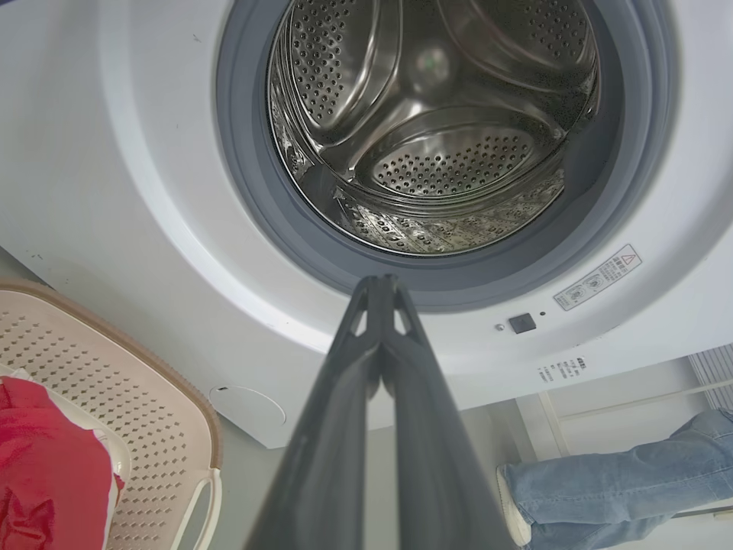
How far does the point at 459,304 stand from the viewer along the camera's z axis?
0.385 metres

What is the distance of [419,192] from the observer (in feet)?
2.453

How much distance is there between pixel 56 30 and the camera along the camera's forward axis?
26.5 cm

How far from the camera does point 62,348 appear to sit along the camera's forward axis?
0.386 meters

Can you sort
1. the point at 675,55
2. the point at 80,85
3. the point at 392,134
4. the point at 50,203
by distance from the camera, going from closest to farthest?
the point at 675,55 < the point at 80,85 < the point at 50,203 < the point at 392,134

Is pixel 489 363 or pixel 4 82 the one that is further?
pixel 489 363

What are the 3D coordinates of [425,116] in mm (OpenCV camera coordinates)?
(103, -277, 649)

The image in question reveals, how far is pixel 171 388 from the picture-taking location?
42.1 centimetres

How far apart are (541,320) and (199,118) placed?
372 mm

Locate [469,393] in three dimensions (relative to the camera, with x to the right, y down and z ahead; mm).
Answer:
(121, 142, 444)

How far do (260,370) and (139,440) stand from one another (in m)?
0.158

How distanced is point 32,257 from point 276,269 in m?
0.275

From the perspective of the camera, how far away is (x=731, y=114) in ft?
0.772

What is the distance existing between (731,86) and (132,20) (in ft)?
1.384

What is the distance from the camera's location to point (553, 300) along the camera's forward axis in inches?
14.42

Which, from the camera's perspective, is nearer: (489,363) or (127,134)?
(127,134)

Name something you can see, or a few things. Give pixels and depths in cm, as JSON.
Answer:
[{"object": "red clothes", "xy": [8, 457], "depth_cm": 31.0}]

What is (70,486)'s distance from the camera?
0.329m
